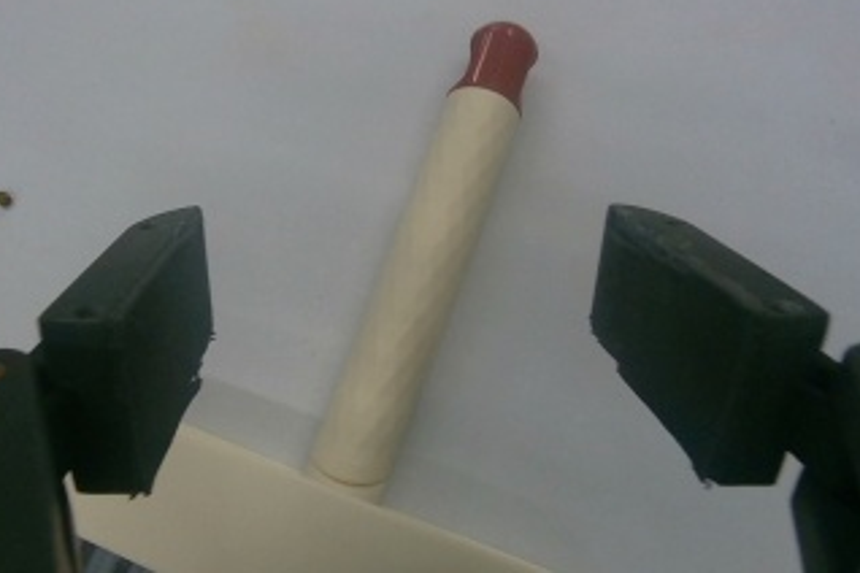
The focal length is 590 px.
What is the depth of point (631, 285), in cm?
8.9
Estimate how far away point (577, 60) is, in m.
0.202
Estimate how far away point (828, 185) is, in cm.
18.1
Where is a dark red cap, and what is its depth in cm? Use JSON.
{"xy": [496, 58], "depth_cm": 17.9}
